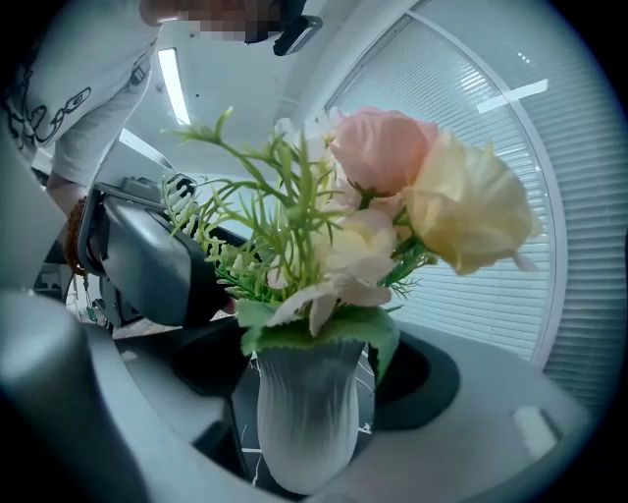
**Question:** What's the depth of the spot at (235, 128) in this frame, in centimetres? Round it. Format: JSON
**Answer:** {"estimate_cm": 226}

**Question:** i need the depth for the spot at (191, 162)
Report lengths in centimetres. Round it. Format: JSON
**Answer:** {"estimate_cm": 230}

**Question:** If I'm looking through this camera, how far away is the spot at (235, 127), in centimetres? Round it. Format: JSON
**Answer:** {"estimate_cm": 224}

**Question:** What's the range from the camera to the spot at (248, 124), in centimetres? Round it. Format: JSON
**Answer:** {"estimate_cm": 222}

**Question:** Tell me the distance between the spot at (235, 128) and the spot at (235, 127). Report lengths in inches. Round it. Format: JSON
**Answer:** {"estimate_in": 1}

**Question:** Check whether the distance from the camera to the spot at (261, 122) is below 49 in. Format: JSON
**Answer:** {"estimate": false}

